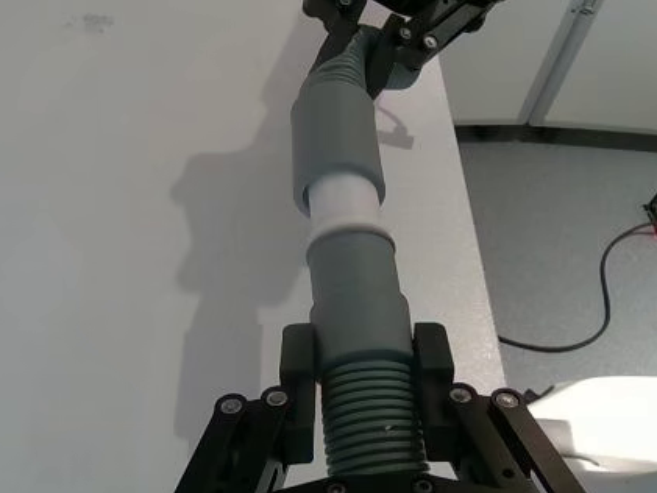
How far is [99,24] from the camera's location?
0.409m

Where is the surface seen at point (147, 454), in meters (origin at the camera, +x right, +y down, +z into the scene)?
(-0.066, 0.076, 0.220)

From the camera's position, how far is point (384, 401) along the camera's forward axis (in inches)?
6.06

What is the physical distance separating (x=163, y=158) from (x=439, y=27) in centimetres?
16.5

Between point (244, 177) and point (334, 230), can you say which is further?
point (244, 177)

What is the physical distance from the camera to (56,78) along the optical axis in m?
0.357

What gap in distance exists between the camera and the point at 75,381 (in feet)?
0.761

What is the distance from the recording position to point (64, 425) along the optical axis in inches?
8.63

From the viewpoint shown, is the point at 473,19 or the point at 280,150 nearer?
the point at 473,19

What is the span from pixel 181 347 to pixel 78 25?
256mm

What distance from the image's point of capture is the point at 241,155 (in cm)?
35.3

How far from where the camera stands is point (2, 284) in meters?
0.253

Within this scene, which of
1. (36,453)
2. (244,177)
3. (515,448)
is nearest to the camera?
(515,448)

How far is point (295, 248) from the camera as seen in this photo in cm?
31.2

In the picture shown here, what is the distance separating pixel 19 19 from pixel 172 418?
0.291 metres

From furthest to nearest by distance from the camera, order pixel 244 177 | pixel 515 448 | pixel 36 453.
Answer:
1. pixel 244 177
2. pixel 36 453
3. pixel 515 448

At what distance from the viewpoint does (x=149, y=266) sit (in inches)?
11.07

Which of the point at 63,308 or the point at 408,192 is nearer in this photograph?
the point at 63,308

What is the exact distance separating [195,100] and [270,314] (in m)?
0.164

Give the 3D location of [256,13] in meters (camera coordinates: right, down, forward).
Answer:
(-0.053, -0.172, 0.464)

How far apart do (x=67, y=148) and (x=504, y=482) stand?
280mm

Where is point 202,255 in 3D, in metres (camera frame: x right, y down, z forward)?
(-0.060, 0.004, 0.295)
